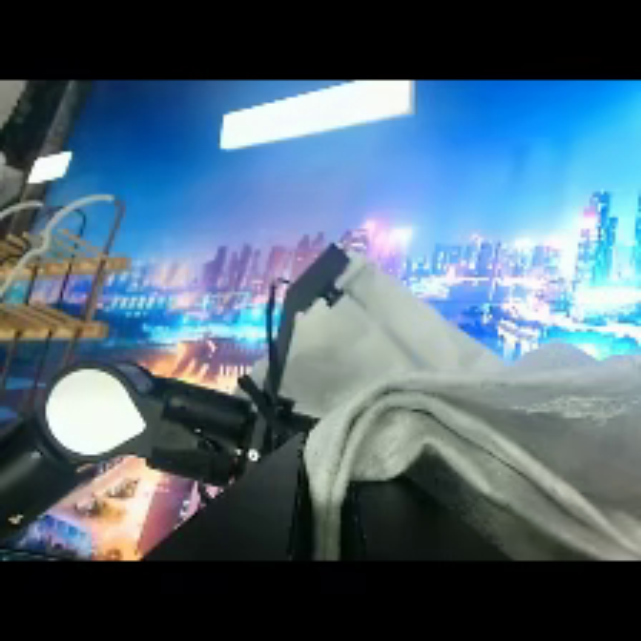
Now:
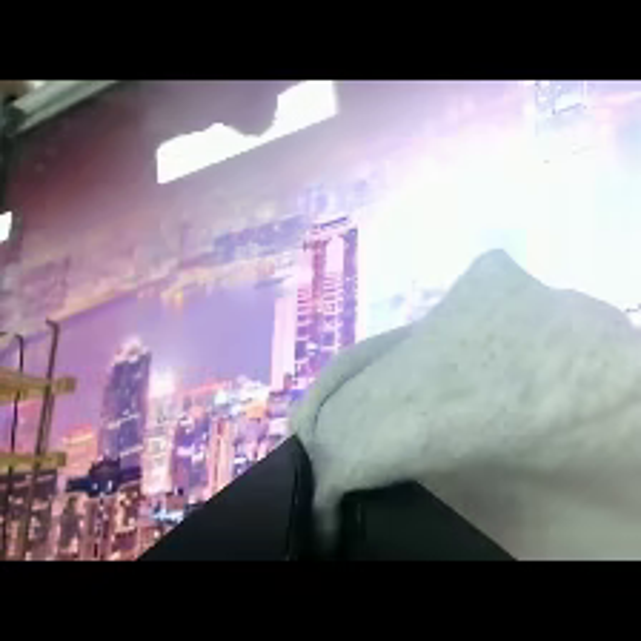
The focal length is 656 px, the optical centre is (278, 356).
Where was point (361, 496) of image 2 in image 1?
on the gripper
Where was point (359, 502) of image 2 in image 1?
on the gripper
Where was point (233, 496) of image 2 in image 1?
on the gripper
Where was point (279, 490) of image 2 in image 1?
on the gripper
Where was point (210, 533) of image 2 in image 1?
on the gripper
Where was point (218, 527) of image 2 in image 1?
on the gripper
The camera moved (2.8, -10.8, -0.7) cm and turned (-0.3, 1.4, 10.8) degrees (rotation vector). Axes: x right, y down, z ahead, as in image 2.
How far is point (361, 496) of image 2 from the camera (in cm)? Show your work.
Same point in image 1: it moves with the camera, so can't triangulate
Depth by eye ≈ 13.0 cm
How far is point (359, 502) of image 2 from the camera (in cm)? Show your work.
Same point in image 1: it moves with the camera, so can't triangulate
Depth by eye ≈ 13.0 cm
